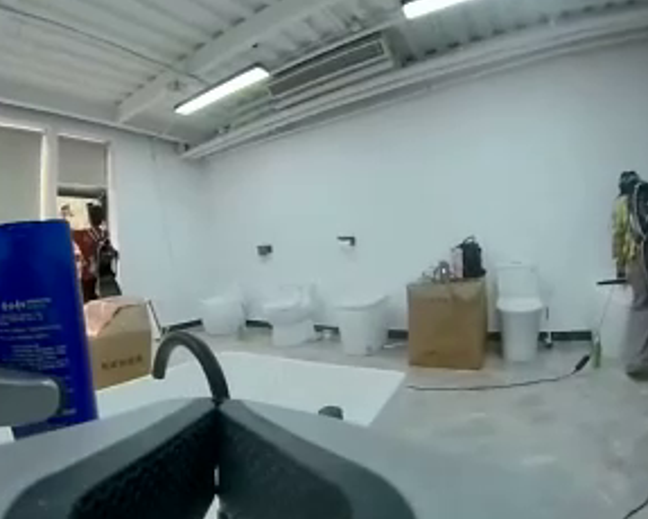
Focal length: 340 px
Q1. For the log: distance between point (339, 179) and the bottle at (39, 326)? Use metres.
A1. 3.74

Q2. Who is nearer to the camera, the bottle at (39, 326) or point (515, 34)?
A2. bottle at (39, 326)

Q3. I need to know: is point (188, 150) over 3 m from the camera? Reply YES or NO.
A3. YES.

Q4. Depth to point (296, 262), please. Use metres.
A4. 4.04

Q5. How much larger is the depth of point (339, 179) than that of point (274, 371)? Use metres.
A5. 2.62

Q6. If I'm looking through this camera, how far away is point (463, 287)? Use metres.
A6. 2.59

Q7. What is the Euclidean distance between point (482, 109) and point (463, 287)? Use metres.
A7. 1.70

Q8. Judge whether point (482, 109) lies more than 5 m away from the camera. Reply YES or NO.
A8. NO.

